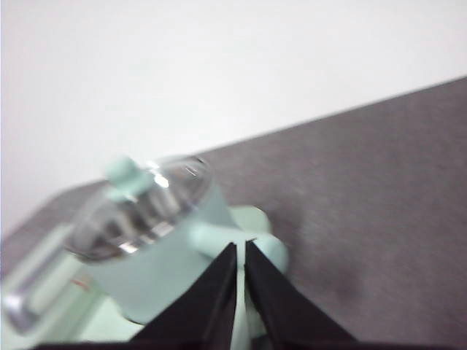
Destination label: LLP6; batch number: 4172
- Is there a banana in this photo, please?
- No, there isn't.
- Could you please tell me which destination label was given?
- LLP6
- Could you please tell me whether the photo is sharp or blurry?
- The photo is rather blurry, with soft edges throughout.
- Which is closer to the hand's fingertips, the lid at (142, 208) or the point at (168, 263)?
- the point at (168, 263)
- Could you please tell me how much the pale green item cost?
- I'm sorry, but the photo can't show what it cost.
